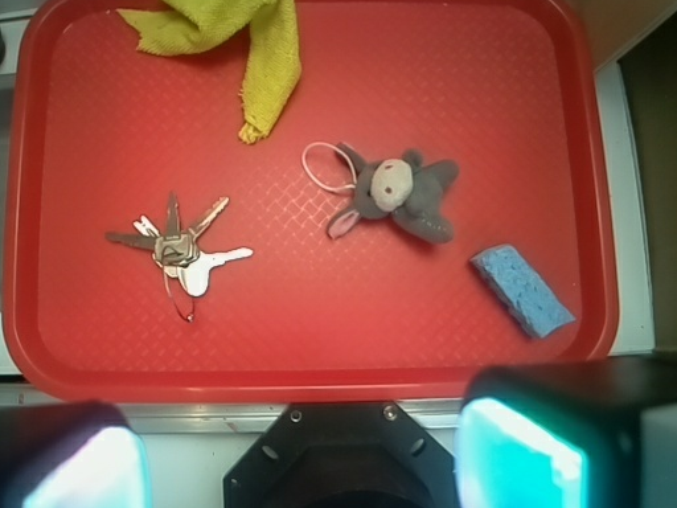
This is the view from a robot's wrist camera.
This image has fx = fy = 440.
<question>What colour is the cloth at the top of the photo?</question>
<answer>Yellow-green</answer>
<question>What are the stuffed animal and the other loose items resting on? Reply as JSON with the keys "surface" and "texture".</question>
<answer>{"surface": "tray", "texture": "patterned"}</answer>
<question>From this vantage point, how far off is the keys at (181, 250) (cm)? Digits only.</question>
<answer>27.5</answer>
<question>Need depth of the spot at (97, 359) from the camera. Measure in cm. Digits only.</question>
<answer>27.0</answer>
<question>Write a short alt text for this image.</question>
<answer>Household items and a small plush toy seen from above</answer>
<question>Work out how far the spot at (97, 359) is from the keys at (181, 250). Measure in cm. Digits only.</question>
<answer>9.2</answer>
